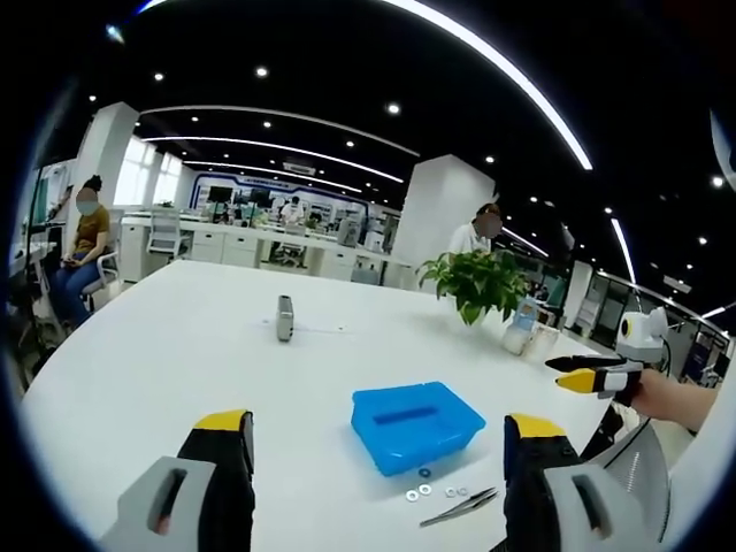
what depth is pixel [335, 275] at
8.9 ft

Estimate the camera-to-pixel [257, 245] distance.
7.4 ft

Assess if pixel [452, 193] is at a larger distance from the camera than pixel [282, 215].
no

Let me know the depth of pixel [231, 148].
12.7 ft

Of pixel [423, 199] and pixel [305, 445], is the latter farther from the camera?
no

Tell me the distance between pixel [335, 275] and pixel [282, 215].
10.1 ft

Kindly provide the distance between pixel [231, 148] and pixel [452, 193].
15.8 ft

